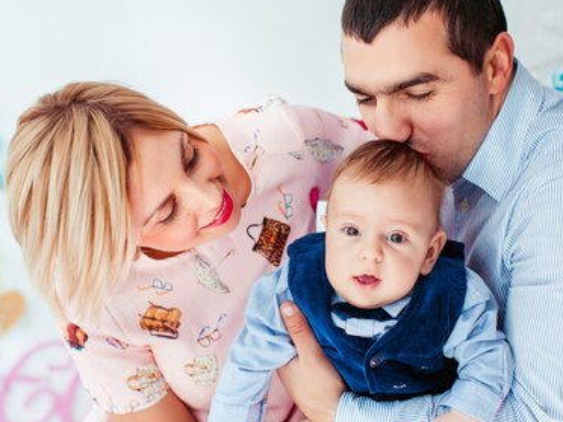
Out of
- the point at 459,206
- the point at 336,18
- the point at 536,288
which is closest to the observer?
the point at 536,288

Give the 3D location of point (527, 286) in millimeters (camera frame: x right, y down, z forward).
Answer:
(375, 115, 1482)

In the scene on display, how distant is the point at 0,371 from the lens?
9.42ft

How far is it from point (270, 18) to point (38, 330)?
114 centimetres

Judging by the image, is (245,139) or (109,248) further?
(245,139)

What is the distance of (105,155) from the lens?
1.67 metres

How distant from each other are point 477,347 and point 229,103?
147 cm

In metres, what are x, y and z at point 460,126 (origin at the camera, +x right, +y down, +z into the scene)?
(0.30, -0.14, 1.64)

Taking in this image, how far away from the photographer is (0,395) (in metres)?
2.88

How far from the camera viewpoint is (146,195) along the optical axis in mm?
1721

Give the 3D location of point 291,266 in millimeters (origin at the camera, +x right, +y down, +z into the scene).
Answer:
(17, 96, 1663)

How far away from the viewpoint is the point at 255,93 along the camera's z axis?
9.19 feet

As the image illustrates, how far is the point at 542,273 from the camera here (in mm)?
1456

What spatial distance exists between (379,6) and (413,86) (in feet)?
0.47

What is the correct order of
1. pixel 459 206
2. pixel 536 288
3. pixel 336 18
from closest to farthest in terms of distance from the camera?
pixel 536 288
pixel 459 206
pixel 336 18

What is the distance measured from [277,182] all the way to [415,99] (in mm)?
471

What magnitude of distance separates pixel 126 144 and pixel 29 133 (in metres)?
0.18

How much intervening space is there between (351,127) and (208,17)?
0.81m

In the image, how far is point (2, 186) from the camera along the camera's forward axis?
2790mm

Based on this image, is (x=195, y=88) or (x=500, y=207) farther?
(x=195, y=88)

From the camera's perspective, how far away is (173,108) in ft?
9.19

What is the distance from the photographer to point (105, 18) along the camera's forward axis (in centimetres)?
277

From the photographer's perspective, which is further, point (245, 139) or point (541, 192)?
point (245, 139)
